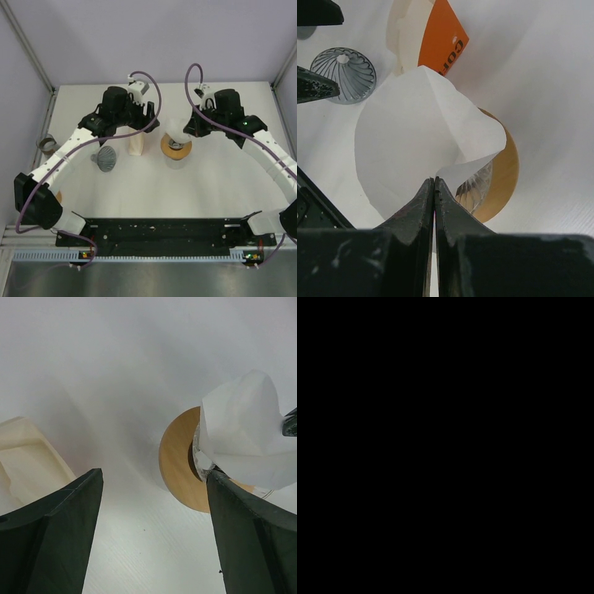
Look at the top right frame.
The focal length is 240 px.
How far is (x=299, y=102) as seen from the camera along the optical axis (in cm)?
15.5

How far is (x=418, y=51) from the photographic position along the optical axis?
0.315 m

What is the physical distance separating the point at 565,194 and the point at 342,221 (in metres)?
0.400

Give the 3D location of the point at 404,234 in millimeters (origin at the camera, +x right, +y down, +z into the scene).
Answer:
(-12, 24, 68)

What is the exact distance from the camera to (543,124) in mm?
341

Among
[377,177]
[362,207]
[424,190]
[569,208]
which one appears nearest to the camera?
[424,190]

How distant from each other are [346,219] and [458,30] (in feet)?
1.291

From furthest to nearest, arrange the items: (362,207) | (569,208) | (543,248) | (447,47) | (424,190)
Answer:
1. (362,207)
2. (447,47)
3. (569,208)
4. (424,190)
5. (543,248)

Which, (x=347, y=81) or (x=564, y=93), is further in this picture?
(x=347, y=81)

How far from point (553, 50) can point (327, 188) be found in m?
0.472

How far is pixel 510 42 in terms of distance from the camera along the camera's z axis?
365 mm

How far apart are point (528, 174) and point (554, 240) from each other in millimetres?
329

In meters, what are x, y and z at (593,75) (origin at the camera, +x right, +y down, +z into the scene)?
(0.196, -0.096, 0.321)

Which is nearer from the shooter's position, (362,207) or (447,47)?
(447,47)

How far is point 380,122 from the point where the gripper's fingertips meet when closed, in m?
0.061

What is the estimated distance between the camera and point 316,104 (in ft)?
1.687

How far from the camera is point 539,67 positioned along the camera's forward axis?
1.140ft

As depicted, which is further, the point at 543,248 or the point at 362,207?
the point at 362,207

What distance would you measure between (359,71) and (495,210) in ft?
1.253

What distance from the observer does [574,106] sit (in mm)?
327

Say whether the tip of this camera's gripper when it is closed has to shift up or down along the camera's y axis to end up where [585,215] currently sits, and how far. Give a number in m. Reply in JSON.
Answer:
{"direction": "down", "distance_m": 0.065}

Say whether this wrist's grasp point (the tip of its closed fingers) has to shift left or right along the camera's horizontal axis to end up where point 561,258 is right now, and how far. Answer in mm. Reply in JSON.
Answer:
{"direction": "right", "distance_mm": 22}

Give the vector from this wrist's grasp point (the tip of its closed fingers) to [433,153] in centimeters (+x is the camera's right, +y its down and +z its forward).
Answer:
(-0.2, -1.8, 2.0)

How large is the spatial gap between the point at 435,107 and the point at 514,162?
0.089 m

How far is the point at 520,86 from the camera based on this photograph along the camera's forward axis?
0.356 m

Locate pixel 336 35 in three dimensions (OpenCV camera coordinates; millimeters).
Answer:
(-229, -238, 504)

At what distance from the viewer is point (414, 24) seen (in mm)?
315
